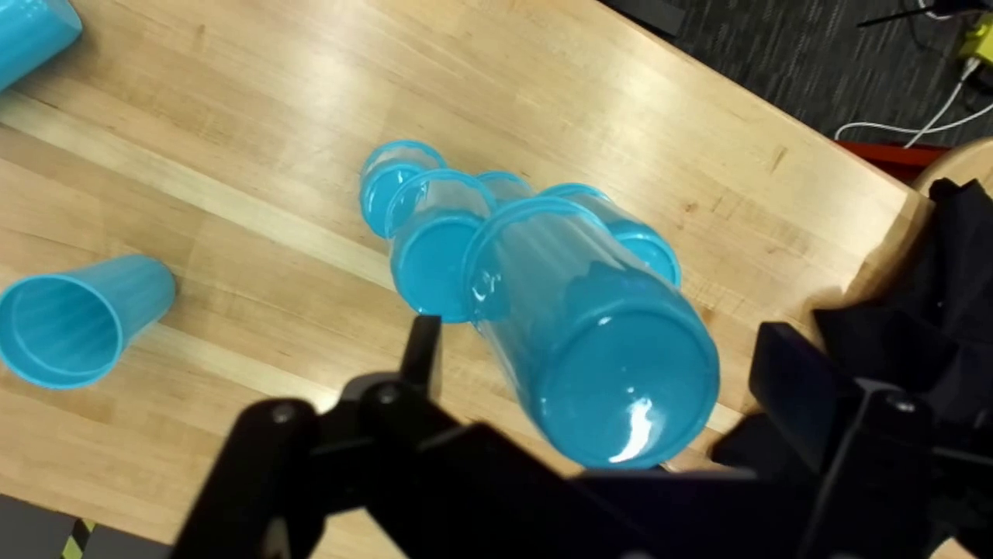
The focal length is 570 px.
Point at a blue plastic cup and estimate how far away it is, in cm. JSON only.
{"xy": [77, 313], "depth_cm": 41.5}
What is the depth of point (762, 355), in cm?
15.7
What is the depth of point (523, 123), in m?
0.471
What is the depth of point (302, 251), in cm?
47.2
